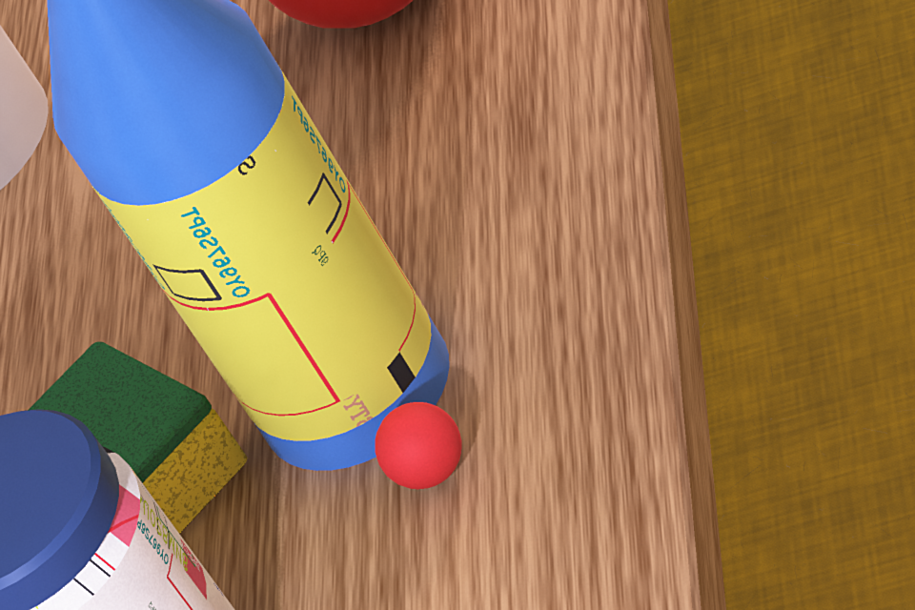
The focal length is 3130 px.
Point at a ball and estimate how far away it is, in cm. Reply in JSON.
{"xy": [417, 445], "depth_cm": 94.5}
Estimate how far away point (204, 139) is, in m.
0.893
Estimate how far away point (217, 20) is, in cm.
89.7
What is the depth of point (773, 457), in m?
1.960
